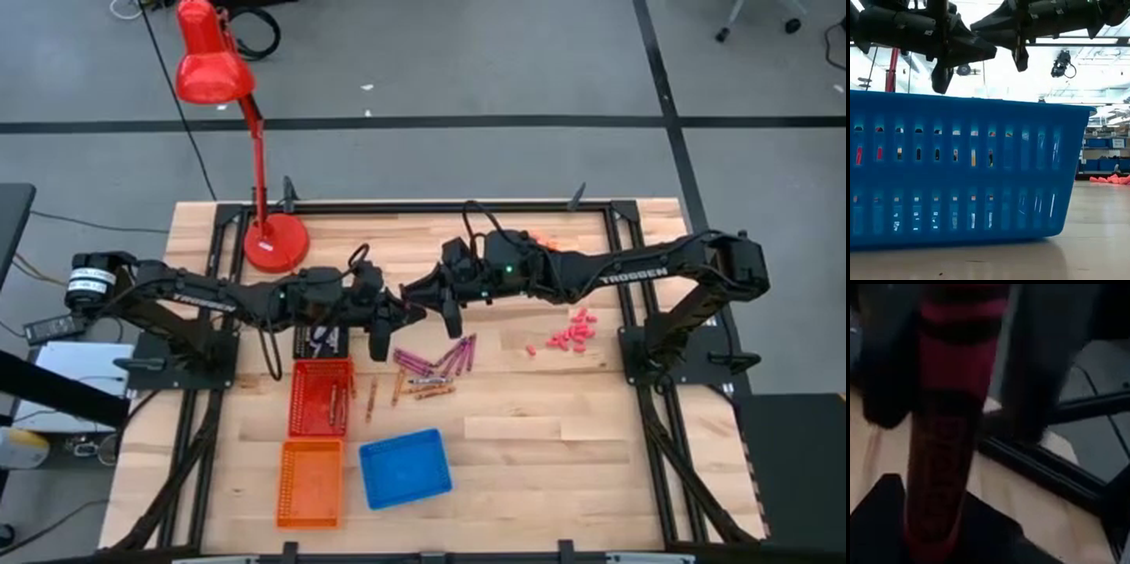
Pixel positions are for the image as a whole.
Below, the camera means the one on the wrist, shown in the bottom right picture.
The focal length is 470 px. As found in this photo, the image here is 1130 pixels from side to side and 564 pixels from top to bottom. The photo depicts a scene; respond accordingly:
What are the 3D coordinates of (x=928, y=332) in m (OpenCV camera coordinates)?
(-0.007, -0.011, 0.054)

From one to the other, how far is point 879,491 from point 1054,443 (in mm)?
701

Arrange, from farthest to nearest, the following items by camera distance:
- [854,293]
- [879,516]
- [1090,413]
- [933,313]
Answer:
[1090,413]
[854,293]
[879,516]
[933,313]

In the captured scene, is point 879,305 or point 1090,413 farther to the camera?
point 1090,413

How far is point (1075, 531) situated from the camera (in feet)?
2.024

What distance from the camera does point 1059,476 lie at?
0.670 m

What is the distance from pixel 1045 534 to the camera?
56.5cm

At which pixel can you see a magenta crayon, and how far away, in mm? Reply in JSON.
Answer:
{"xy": [950, 371], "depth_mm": 56}

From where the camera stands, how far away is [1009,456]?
2.076 ft

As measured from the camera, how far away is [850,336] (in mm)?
572

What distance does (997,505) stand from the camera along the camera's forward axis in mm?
550

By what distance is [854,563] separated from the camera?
0.062 metres

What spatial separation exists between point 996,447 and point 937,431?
567 millimetres

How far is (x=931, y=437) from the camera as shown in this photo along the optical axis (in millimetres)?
62

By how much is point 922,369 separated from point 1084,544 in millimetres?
581

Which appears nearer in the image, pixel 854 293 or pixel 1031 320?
pixel 1031 320

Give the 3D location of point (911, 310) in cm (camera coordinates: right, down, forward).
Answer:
(-0.9, -1.4, 5.6)

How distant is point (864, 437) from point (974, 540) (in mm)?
435
